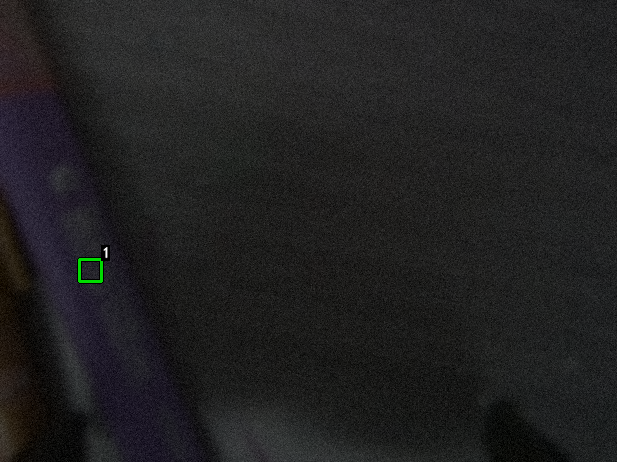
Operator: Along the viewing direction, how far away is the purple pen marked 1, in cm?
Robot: 8.7
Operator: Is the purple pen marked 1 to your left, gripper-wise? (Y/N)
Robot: Y.
